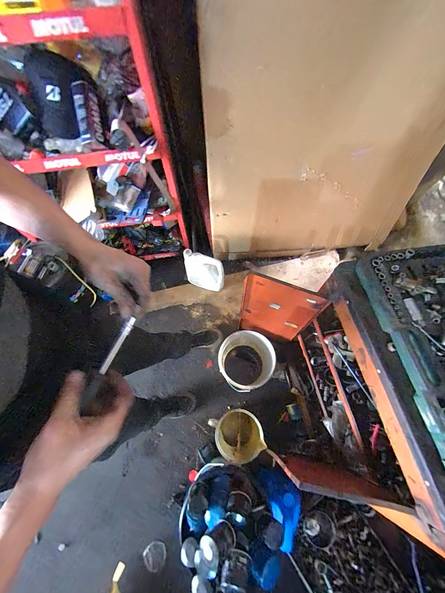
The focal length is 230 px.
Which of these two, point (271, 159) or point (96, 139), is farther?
point (271, 159)

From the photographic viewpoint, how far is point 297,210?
139.1 centimetres

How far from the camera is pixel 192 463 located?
1.136 meters

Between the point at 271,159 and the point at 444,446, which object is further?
the point at 271,159

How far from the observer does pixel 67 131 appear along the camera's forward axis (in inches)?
32.76

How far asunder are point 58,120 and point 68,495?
1.679m

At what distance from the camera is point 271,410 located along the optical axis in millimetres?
1224

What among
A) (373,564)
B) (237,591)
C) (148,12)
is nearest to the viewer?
(237,591)

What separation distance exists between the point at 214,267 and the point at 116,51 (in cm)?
88.9

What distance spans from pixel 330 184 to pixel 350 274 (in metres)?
0.861

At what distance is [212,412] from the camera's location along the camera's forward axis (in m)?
1.254

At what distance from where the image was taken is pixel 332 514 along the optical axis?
0.961m

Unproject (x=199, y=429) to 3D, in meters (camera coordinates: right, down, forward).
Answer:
(-0.123, 0.699, 1.210)

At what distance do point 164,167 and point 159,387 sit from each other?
109.6 cm

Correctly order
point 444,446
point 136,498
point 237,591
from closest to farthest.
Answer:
point 444,446 < point 237,591 < point 136,498

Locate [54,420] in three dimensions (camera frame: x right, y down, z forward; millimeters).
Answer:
(-186, 138, 256)

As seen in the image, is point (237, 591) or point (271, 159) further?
point (271, 159)

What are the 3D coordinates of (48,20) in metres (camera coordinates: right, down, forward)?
(-0.415, -0.655, 0.546)

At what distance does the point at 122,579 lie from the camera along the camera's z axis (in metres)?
0.971

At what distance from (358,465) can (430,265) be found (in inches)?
26.15

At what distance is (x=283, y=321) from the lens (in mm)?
984

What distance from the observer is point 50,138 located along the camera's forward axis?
2.754 ft

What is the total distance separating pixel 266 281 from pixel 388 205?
1.500m
